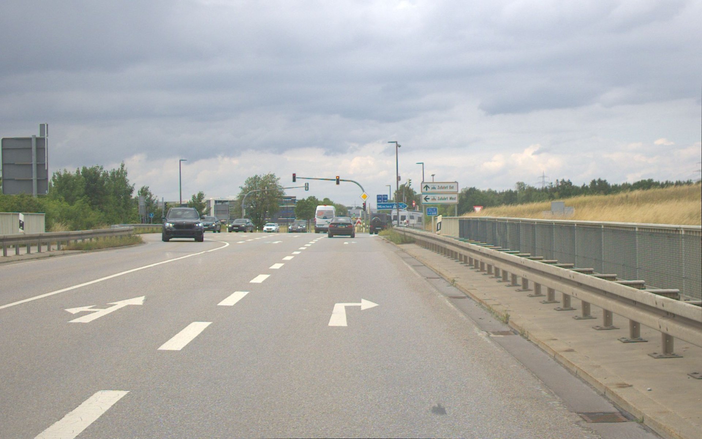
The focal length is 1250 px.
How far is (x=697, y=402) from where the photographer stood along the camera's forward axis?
934 centimetres

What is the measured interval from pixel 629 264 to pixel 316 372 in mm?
7381

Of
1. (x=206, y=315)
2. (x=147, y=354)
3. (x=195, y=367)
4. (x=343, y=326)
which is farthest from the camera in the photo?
(x=206, y=315)

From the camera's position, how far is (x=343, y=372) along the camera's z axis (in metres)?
11.7

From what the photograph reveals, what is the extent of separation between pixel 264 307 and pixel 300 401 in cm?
970

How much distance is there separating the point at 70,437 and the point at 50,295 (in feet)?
46.5

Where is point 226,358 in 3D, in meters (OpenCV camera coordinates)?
(-1.25, 1.45, 12.75)

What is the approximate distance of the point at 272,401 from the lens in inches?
394

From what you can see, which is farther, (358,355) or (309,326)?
(309,326)

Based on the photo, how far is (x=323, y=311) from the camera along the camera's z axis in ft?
62.0

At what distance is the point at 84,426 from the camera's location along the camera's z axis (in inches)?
347

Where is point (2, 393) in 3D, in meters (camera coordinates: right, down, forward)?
(-2.84, 1.45, 10.24)

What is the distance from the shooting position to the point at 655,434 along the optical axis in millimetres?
8477

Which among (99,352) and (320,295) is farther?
(320,295)

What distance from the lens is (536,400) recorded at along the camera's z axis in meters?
10.1

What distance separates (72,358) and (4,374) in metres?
1.40

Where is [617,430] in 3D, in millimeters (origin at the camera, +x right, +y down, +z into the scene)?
(1879, 1492, 8759)

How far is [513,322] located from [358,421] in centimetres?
741

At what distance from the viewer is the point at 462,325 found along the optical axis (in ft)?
54.4

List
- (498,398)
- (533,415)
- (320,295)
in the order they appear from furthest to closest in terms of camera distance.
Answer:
(320,295) → (498,398) → (533,415)

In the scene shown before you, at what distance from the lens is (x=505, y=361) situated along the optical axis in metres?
12.7

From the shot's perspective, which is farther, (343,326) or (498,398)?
(343,326)

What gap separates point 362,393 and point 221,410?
1454 mm
